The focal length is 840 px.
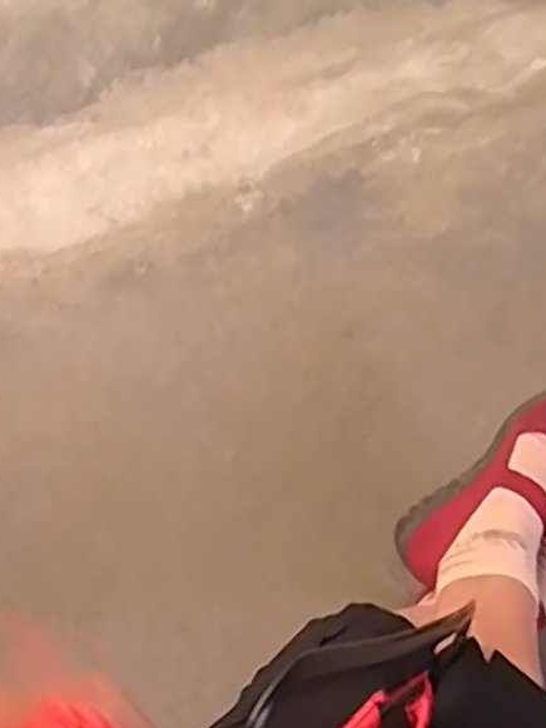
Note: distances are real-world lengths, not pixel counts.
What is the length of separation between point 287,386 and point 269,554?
218mm

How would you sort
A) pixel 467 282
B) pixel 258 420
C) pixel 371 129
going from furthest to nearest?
1. pixel 371 129
2. pixel 467 282
3. pixel 258 420

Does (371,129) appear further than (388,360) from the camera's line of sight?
Yes

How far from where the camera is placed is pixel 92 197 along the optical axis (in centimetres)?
115.0

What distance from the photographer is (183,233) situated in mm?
1117

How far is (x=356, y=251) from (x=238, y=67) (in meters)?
0.443

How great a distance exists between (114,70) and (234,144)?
0.265 m

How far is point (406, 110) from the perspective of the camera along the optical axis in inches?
51.63

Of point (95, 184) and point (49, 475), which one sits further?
point (95, 184)

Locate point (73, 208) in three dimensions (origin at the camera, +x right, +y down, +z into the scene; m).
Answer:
(-0.276, -0.214, 1.132)

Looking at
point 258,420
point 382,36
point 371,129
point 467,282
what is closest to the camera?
point 258,420

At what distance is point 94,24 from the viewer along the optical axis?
1.379 meters

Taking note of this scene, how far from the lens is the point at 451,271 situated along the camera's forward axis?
1.121 meters

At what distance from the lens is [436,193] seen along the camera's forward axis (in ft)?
3.928

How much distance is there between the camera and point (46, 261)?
1.068 m

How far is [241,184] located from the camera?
1167mm

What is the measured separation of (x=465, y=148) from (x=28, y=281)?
26.62 inches

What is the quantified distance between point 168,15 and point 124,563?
3.284 feet

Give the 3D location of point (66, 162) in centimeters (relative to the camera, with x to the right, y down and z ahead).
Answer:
(-30.1, -29.4, 119.3)

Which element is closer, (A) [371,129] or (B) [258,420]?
(B) [258,420]

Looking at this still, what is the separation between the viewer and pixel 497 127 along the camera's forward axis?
1.293 metres

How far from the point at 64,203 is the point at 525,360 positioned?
0.644m

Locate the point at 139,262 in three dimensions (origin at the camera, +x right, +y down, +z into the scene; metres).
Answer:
(-0.175, -0.133, 1.081)
